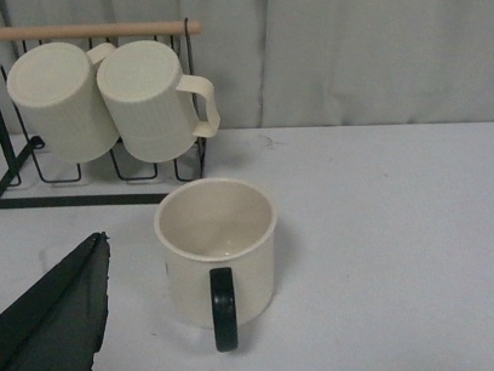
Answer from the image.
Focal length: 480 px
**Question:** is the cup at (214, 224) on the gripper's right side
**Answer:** no

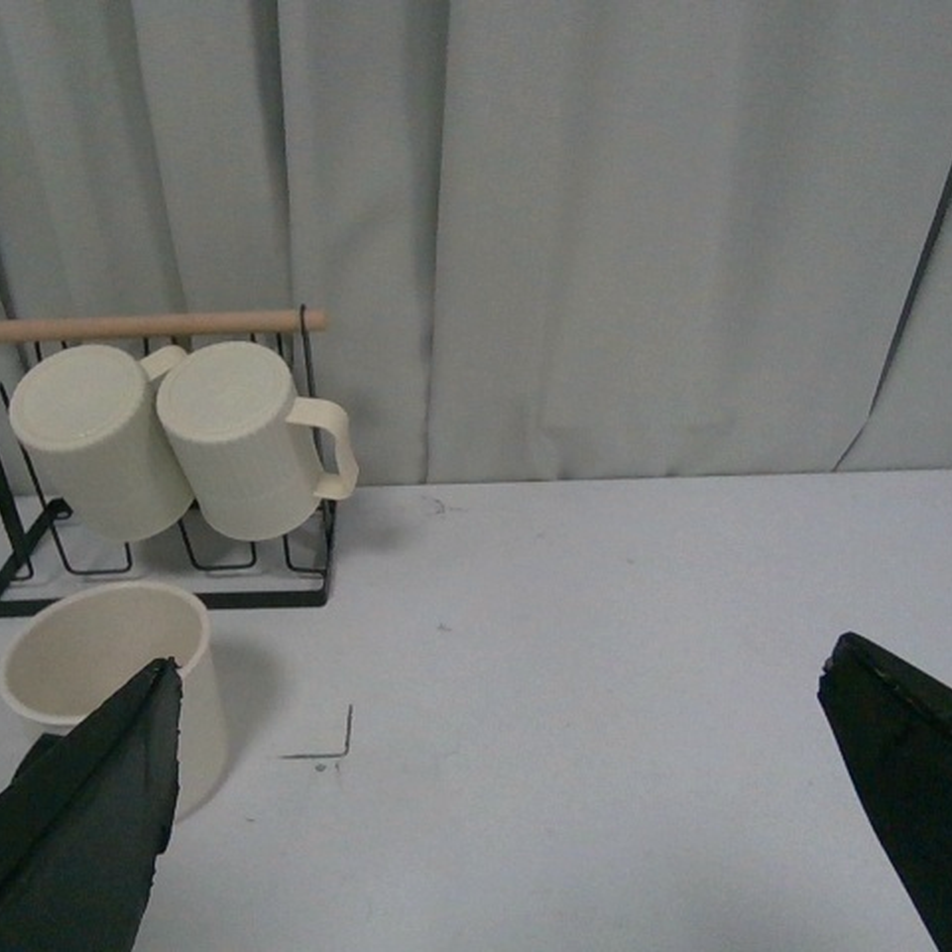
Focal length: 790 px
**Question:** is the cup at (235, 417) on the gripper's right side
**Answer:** no

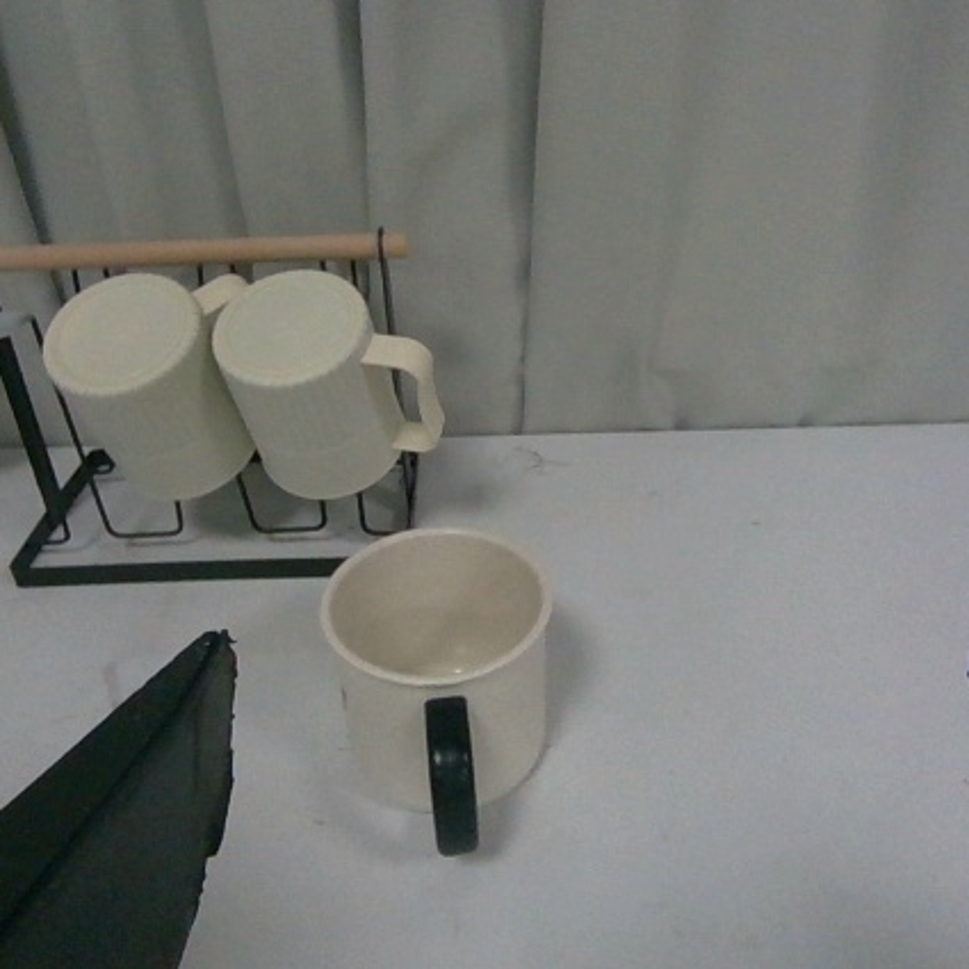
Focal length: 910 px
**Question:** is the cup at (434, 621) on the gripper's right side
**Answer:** no

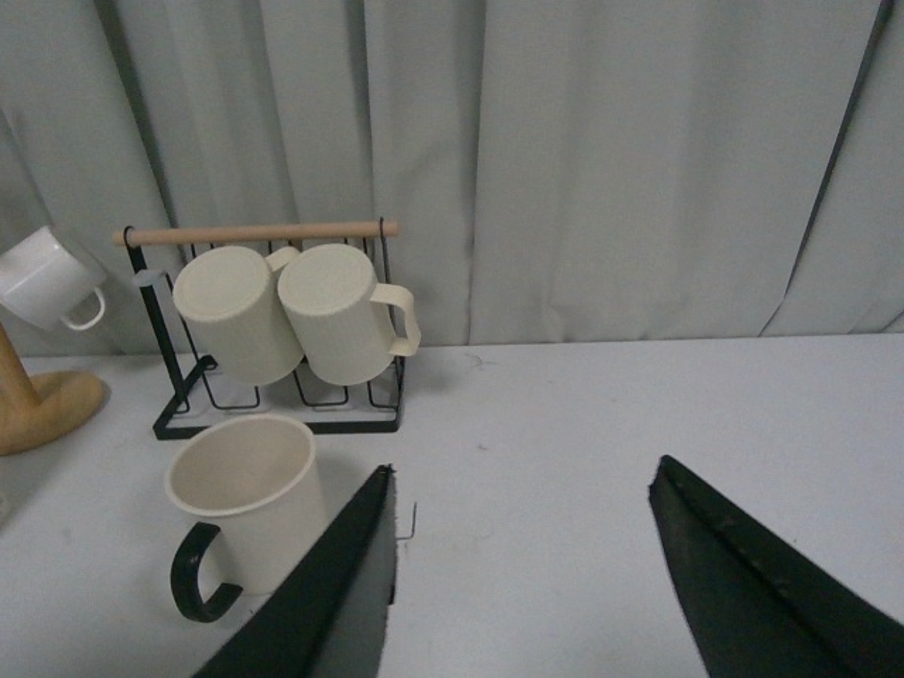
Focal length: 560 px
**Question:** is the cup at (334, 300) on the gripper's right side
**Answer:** no

